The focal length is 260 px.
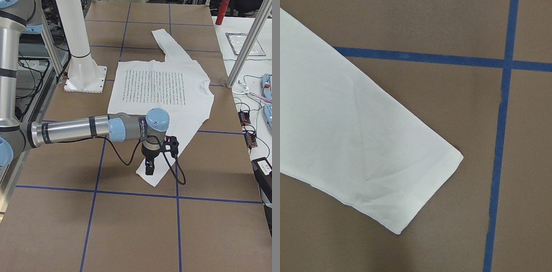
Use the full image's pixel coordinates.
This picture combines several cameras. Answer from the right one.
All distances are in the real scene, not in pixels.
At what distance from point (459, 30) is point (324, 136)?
201 mm

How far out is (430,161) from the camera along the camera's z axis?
31.1 cm

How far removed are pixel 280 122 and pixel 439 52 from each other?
203 millimetres

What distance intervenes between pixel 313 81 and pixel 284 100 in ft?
0.13

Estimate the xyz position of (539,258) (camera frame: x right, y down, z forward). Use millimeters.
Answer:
(154, 153, 324)

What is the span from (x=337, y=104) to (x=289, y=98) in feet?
0.18

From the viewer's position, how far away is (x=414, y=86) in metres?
0.31

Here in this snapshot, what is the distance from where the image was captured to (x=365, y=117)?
1.010ft

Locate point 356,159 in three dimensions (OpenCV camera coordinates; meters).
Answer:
(-0.070, 0.028, 0.312)

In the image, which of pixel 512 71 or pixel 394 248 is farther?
pixel 394 248

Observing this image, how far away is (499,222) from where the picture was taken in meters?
0.32

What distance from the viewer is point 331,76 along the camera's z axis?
30.4cm

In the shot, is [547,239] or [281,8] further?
[547,239]

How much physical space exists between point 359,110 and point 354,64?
54 mm

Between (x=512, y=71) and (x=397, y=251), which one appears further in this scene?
(x=397, y=251)

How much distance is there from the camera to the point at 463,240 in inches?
12.72

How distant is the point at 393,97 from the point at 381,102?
16 millimetres

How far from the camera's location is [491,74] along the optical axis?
30.4 cm

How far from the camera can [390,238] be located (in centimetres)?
32.5

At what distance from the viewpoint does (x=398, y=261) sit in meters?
0.33

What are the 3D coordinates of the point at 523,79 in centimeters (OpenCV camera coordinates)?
(12.7, -6.6, 30.4)
